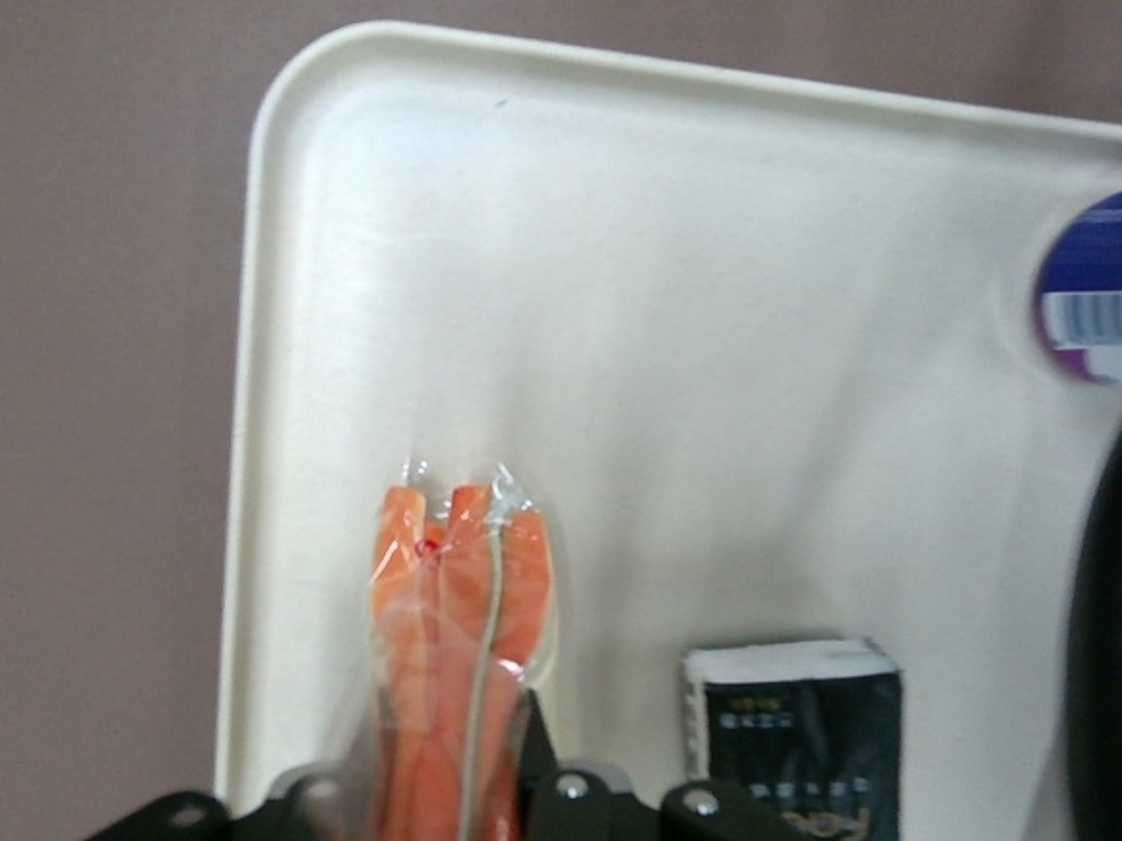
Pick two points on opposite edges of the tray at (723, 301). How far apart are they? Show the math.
Real size ≈ 23.7 cm
Edges: (237, 417), (1078, 530)
Size in pixels = √((1078 − 237)² + (530 − 417)²) = 849 px
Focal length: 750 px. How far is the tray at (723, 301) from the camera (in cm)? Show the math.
Distance = focal length × real size ÷ size in pixels = 750 × 23.7 ÷ 849 = 20.9 cm
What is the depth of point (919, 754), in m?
0.23
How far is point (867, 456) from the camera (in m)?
0.21
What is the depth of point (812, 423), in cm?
20.5
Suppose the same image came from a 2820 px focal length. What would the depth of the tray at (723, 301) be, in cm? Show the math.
Distance = focal length × real size ÷ size in pixels = 2820 × 23.7 ÷ 849 = 78.7 cm
